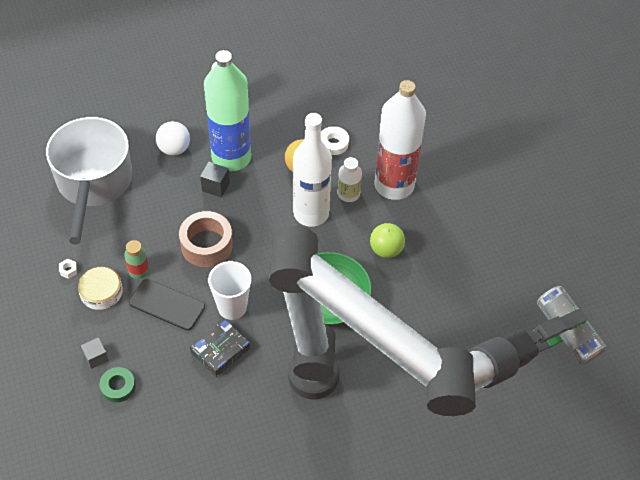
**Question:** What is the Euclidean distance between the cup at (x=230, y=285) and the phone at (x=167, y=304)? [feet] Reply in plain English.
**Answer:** Straight-line distance, the cup at (x=230, y=285) to the phone at (x=167, y=304): 0.4 feet.

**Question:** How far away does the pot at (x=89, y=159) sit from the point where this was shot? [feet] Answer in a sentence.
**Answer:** Seen from the camera, the pot at (x=89, y=159) lies at a depth of 7.4 feet.

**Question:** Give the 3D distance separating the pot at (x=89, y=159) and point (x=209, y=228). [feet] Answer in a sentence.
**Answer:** The estimated distance from point (x=209, y=228) to the pot at (x=89, y=159) is 1.1 feet.

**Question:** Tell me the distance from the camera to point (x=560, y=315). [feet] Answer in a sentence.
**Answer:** The distance from the camera to point (x=560, y=315) is 5.8 feet.

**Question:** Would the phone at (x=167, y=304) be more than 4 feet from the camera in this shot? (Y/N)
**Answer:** Y

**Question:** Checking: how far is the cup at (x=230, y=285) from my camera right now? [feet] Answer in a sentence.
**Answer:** Relative to the camera, the cup at (x=230, y=285) sits at a depth of 6.7 feet.

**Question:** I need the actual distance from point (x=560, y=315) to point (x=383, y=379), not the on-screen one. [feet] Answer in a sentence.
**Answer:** The distance of point (x=560, y=315) from point (x=383, y=379) is about 1.3 feet.

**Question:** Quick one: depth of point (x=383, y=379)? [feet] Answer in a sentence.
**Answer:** The z-distance from the camera to point (x=383, y=379) is 6.5 feet.

